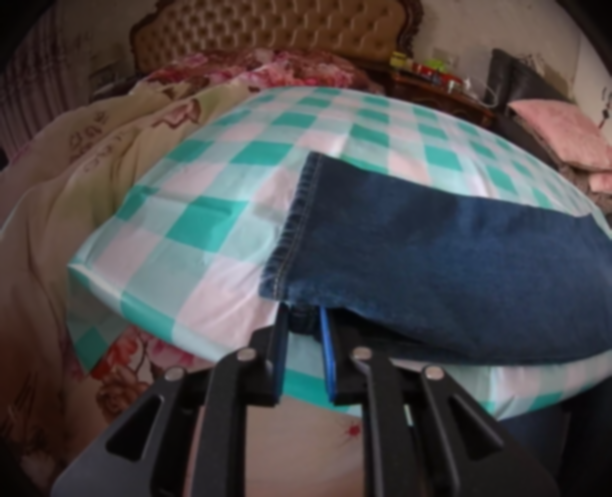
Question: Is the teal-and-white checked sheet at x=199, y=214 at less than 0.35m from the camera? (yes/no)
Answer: yes

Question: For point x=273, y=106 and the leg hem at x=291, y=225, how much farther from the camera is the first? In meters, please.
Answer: roughly 0.209m

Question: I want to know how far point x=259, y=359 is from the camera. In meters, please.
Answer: roughly 0.076m

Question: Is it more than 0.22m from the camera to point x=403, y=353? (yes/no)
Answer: no

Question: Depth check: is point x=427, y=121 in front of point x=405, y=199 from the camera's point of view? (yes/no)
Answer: no

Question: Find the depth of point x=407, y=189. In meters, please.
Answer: roughly 0.193m

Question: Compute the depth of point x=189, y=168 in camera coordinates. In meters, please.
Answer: roughly 0.233m

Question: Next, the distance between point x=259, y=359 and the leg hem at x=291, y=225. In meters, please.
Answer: roughly 0.089m

